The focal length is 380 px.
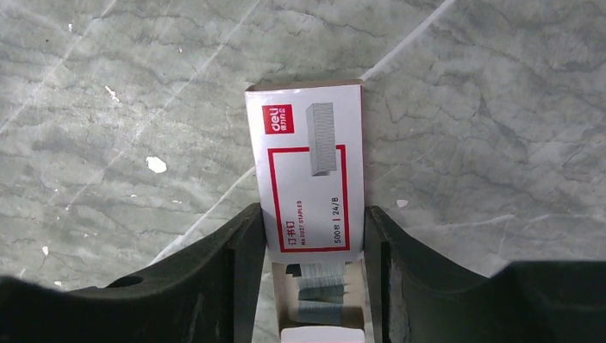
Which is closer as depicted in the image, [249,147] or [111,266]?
[249,147]

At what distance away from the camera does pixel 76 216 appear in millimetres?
161

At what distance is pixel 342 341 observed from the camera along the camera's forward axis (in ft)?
0.544

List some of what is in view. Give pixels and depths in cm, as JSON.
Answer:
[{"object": "tiny red-and-white cardboard box", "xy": [306, 168], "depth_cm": 13.1}, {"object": "grey marbled table", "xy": [517, 90], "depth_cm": 12.8}]

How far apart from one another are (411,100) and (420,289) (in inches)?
3.42

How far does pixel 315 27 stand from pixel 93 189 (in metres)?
0.109

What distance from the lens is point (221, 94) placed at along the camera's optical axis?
0.137 metres

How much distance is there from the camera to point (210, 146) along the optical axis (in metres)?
0.145

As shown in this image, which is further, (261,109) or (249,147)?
(249,147)

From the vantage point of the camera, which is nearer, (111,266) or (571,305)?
(571,305)

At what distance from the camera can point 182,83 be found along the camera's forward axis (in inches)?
5.35

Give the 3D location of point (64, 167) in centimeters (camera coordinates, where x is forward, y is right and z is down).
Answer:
(15.3, -9.4, -0.2)

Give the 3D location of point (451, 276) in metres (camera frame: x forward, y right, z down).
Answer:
(0.072, 0.029, 0.021)

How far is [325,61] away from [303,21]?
0.015m

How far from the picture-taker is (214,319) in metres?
0.082

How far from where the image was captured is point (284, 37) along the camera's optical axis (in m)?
0.127

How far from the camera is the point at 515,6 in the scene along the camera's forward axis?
118 mm
